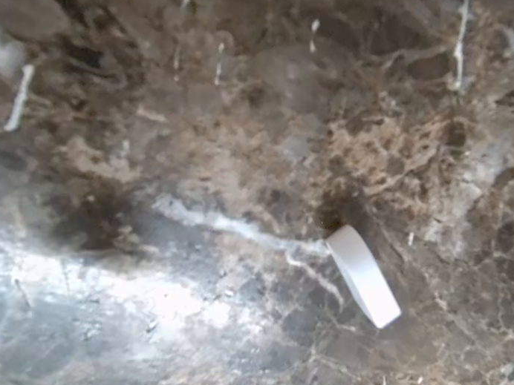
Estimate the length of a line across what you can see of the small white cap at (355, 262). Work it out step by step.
Actual size: about 2.5 cm
Opposite edges: (339, 229), (387, 324)
Size in the image = sqrt((387 - 339)^2 + (324 - 229)^2) = 106 px
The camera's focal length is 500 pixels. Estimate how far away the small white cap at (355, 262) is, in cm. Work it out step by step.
Depth = focal length * actual size / size in the image = 500 * 2.5 / 106 = 11.8 cm
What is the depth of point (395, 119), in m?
0.118
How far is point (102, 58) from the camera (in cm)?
9.2
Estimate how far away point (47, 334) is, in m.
0.113
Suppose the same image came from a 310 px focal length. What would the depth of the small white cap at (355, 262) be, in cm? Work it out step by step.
Depth = focal length * actual size / size in the image = 310 * 2.5 / 106 = 7.3 cm
